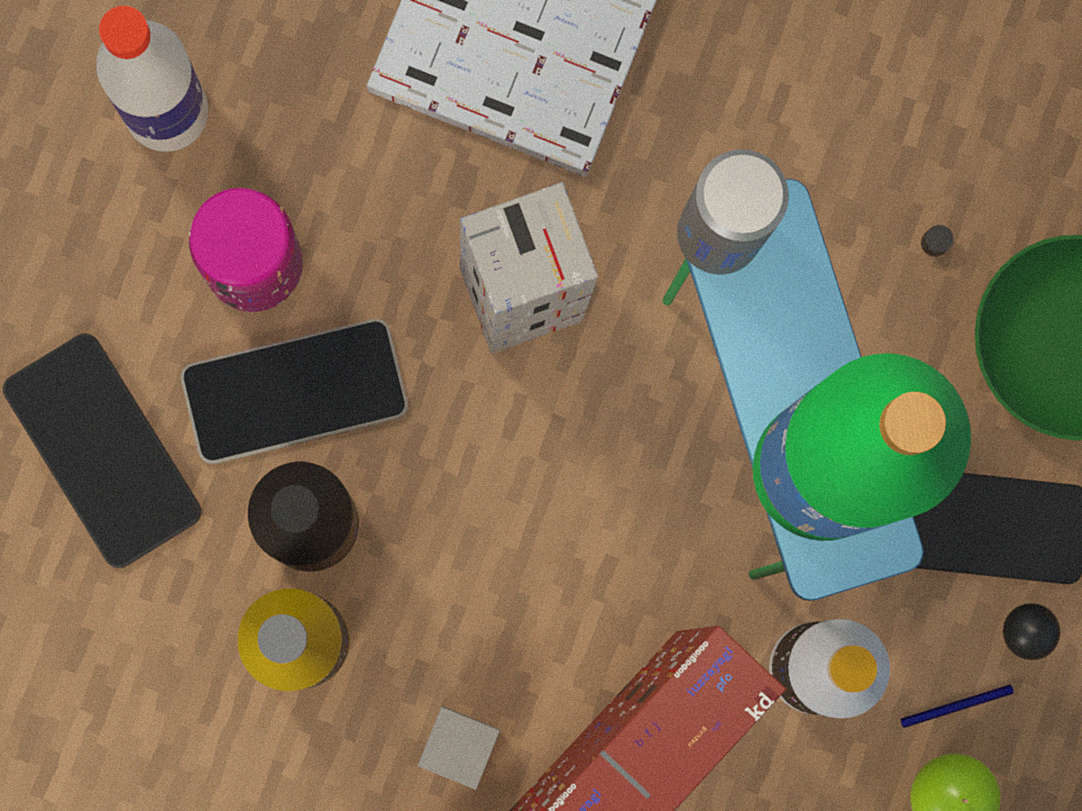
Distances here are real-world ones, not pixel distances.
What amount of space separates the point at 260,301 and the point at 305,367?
6.5 cm

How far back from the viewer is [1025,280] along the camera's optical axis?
1784mm

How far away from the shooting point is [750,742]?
175.7 cm

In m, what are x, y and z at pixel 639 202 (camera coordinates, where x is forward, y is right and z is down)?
(1.794, 0.071, -0.146)

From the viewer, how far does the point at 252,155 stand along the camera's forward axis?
178.8 centimetres

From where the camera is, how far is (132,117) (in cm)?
168.2

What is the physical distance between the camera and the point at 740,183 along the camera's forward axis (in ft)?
4.674

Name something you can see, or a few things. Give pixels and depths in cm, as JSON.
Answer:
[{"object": "phone", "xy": [294, 391], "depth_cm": 176.3}, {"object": "bottle", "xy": [292, 640], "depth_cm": 154.8}]

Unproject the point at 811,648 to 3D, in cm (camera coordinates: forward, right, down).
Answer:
(163.1, 17.6, 15.8)

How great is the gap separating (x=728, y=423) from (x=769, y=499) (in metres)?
0.282

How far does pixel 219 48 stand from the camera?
179.5cm

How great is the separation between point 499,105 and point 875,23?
281 millimetres

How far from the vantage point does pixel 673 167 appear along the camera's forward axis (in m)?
1.797

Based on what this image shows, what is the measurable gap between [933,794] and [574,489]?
325mm

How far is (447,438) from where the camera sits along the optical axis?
1772mm

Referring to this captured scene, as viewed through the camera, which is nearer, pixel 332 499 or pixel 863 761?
pixel 332 499

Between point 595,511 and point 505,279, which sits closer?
point 505,279
